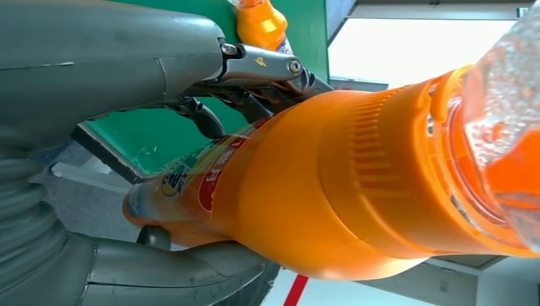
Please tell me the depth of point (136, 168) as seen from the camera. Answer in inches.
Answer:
11.4 in
